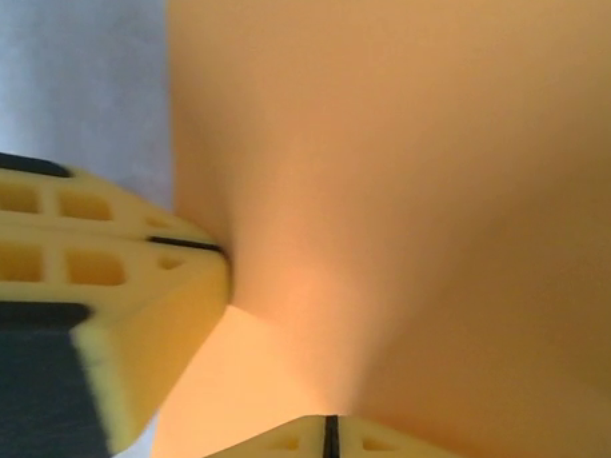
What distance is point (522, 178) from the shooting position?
0.068 meters

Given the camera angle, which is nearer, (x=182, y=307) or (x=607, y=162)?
(x=607, y=162)

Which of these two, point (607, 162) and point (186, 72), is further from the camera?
point (186, 72)

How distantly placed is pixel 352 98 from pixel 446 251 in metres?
0.028

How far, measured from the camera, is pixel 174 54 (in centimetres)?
11.1

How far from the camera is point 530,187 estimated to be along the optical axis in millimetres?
67

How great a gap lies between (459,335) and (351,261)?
2.2 centimetres

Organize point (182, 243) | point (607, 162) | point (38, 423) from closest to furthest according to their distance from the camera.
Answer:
point (607, 162) → point (38, 423) → point (182, 243)

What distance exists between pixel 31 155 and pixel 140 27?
81 mm

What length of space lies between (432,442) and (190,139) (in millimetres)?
77

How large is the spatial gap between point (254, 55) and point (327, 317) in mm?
50

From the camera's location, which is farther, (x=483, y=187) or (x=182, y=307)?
(x=182, y=307)

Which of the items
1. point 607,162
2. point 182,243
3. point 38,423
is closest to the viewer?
point 607,162

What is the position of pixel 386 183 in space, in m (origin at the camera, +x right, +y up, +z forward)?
(0.013, 0.007, 0.083)

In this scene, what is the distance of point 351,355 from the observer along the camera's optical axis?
0.318 ft

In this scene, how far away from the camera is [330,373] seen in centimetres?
10.2

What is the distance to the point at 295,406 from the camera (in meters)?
0.112

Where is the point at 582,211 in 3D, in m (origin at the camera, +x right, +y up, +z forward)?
(0.035, 0.002, 0.064)

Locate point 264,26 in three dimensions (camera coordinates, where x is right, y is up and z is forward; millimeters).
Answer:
(-7, 35, 92)

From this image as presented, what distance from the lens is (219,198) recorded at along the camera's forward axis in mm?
113

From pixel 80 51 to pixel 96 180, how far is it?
43 mm

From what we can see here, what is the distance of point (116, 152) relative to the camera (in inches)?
5.40

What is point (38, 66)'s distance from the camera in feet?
0.511
